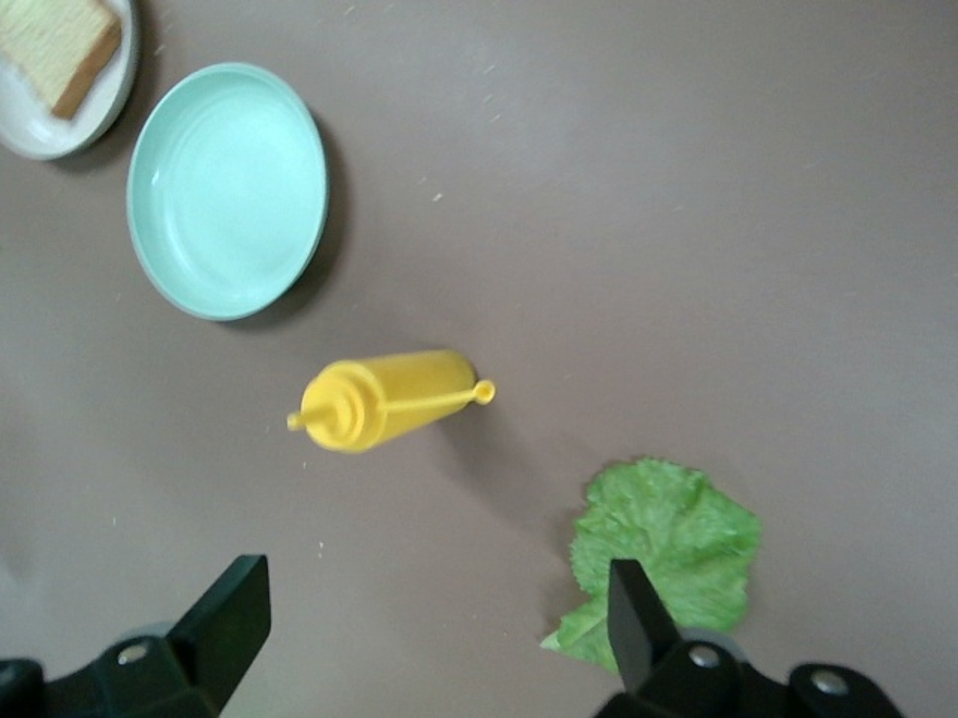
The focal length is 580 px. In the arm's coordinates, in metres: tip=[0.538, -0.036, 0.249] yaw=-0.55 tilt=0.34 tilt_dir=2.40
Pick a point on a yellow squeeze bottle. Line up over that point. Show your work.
Yellow squeeze bottle: at (361, 403)
Going straight down, the gripper lands at: (584, 428)
Gap right in the picture ≈ -0.086 m
Gap up in the picture ≈ 0.034 m
Picture right, in the arm's axes = (cos(yaw), sin(yaw)) = (cos(-0.55), sin(-0.55)) = (0.853, -0.523)
Picture up, in the arm's axes = (-sin(yaw), cos(yaw)) = (0.523, 0.853)
Move = gap right × picture right + gap up × picture up = -0.086 × (0.853, -0.523) + 0.034 × (0.523, 0.853) = (-0.056, 0.074) m
Goal = tip + move = (0.538, -0.036) + (-0.056, 0.074) = (0.482, 0.038) m
Distance to move = √((-0.056)² + 0.074²) = 0.093 m
Lined up before the move (within 0.02 m)? 0.093 ≥ 0.02, so no
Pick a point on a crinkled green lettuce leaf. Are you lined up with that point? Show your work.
Crinkled green lettuce leaf: at (656, 512)
Going straight down, the gripper lands at: (584, 428)
Gap right in the picture ≈ 0.049 m
Gap up in the picture ≈ -0.052 m
Picture right, in the arm's axes = (cos(yaw), sin(yaw)) = (cos(-0.55), sin(-0.55)) = (0.853, -0.523)
Picture up, in the arm's axes = (-sin(yaw), cos(yaw)) = (0.523, 0.853)
Move = gap right × picture right + gap up × picture up = 0.049 × (0.853, -0.523) + (-0.052) × (0.523, 0.853) = (0.015, -0.070) m
Goal = tip + move = (0.538, -0.036) + (0.015, -0.070) = (0.553, -0.106) m
Distance to move = √(0.015² + (-0.070)²) = 0.072 m
Lined up (within 0.02 m)? 0.072 ≥ 0.02, so no
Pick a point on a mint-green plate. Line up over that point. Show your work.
Mint-green plate: at (228, 171)
Going straight down, the gripper lands at: (584, 428)
Gap right in the picture ≈ -0.294 m
Gap up in the picture ≈ 0.207 m
Picture right, in the arm's axes = (cos(yaw), sin(yaw)) = (cos(-0.55), sin(-0.55)) = (0.853, -0.523)
Picture up, in the arm's axes = (-sin(yaw), cos(yaw)) = (0.523, 0.853)
Move = gap right × picture right + gap up × picture up = -0.294 × (0.853, -0.523) + 0.207 × (0.523, 0.853) = (-0.143, 0.330) m
Goal = tip + move = (0.538, -0.036) + (-0.143, 0.330) = (0.395, 0.294) m
Distance to move = √((-0.143)² + 0.330²) = 0.360 m
Lined up before the move (within 0.02 m)? 0.360 ≥ 0.02, so no
